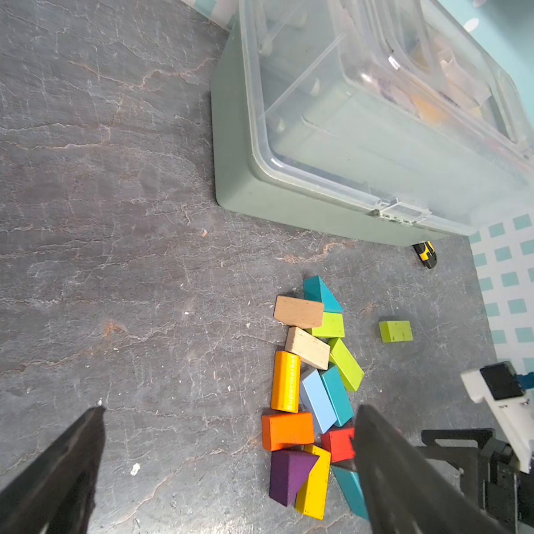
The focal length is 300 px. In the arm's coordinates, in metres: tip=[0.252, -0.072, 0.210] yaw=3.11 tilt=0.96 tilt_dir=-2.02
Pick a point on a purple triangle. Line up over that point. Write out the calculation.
Purple triangle: pixel (292, 464)
Going straight down, the gripper lands at: (114, 401)
Gap right in the picture ~ 0.171 m
Gap up in the picture ~ -0.057 m
Picture right, in the arm's axes = (cos(yaw), sin(yaw)) = (cos(3.11), sin(3.11)) = (-1.000, 0.032)
Picture up, in the arm's axes = (-sin(yaw), cos(yaw)) = (-0.032, -1.000)
Move = gap right * picture right + gap up * picture up = 0.171 * (-1.000, 0.032) + (-0.057) * (-0.032, -1.000) = (-0.169, 0.062) m
Target = tip + move = (0.252, -0.072) + (-0.169, 0.062) = (0.083, -0.010) m
Length of the move = sqrt((-0.169)**2 + 0.062**2) = 0.180 m
Lined up already (within 0.02 m)? 0.180 >= 0.02, so no
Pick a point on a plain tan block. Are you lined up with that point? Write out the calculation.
Plain tan block: pixel (297, 312)
Going straight down, the gripper lands at: (114, 401)
Gap right in the picture ~ 0.198 m
Gap up in the picture ~ 0.088 m
Picture right, in the arm's axes = (cos(yaw), sin(yaw)) = (cos(3.11), sin(3.11)) = (-1.000, 0.032)
Picture up, in the arm's axes = (-sin(yaw), cos(yaw)) = (-0.032, -1.000)
Move = gap right * picture right + gap up * picture up = 0.198 * (-1.000, 0.032) + 0.088 * (-0.032, -1.000) = (-0.201, -0.082) m
Target = tip + move = (0.252, -0.072) + (-0.201, -0.082) = (0.051, -0.154) m
Length of the move = sqrt((-0.201)**2 + (-0.082)**2) = 0.217 m
Lined up (within 0.02 m)? 0.217 >= 0.02, so no
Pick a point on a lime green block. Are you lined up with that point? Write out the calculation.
Lime green block: pixel (330, 329)
Going straight down, the gripper lands at: (114, 401)
Gap right in the picture ~ 0.259 m
Gap up in the picture ~ 0.075 m
Picture right, in the arm's axes = (cos(yaw), sin(yaw)) = (cos(3.11), sin(3.11)) = (-1.000, 0.032)
Picture up, in the arm's axes = (-sin(yaw), cos(yaw)) = (-0.032, -1.000)
Move = gap right * picture right + gap up * picture up = 0.259 * (-1.000, 0.032) + 0.075 * (-0.032, -1.000) = (-0.261, -0.067) m
Target = tip + move = (0.252, -0.072) + (-0.261, -0.067) = (-0.009, -0.139) m
Length of the move = sqrt((-0.261)**2 + (-0.067)**2) = 0.269 m
Lined up (within 0.02 m)? 0.269 >= 0.02, so no
